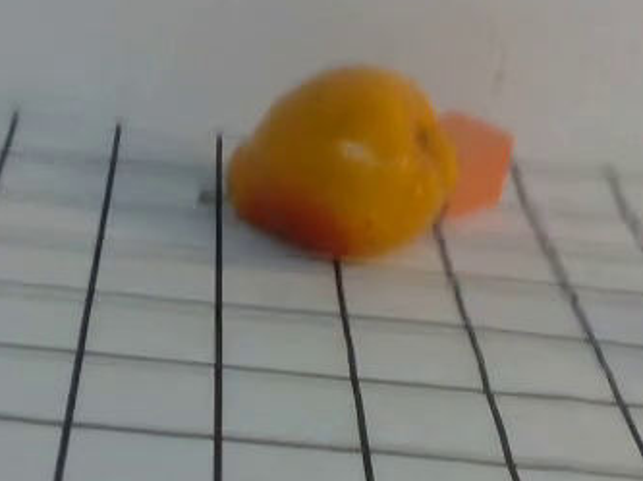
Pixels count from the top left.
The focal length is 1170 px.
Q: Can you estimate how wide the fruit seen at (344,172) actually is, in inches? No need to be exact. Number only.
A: 3
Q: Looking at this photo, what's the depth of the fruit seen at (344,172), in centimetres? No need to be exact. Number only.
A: 44
